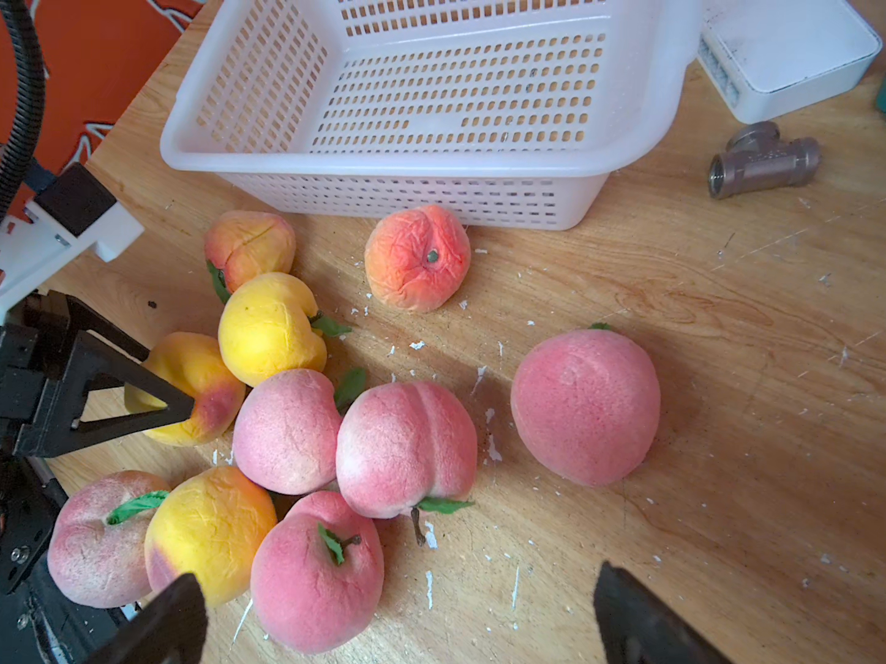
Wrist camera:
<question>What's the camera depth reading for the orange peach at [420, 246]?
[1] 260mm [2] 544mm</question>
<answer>1</answer>
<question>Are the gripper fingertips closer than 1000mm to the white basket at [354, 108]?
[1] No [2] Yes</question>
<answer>2</answer>
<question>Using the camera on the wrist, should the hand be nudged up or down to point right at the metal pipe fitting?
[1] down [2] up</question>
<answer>2</answer>
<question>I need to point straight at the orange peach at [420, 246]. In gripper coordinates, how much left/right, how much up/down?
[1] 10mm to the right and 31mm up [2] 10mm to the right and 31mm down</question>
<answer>1</answer>
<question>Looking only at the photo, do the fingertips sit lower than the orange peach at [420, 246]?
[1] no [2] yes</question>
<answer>2</answer>
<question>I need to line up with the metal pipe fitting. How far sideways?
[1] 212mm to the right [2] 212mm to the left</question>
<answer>1</answer>
